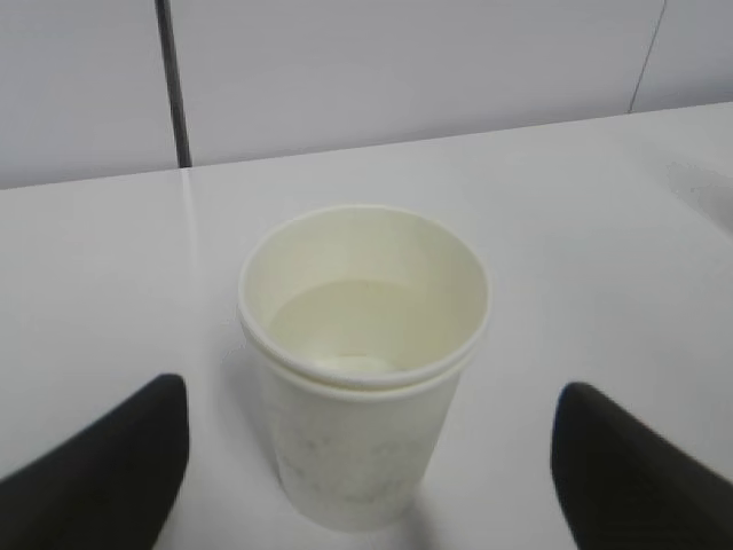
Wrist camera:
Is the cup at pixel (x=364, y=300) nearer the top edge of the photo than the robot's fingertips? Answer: yes
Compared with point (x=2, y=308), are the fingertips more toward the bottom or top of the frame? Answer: bottom
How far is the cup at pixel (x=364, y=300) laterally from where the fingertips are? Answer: 0.3 cm to the left
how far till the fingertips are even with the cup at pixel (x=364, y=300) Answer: 7.8 cm
